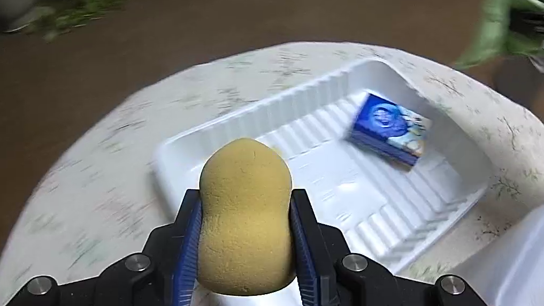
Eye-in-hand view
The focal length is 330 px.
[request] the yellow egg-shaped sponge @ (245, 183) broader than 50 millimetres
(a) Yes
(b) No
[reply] b
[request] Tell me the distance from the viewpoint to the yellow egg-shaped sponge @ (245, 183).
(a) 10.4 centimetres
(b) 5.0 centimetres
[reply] a
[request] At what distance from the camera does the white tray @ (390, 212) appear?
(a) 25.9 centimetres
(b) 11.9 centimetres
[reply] a
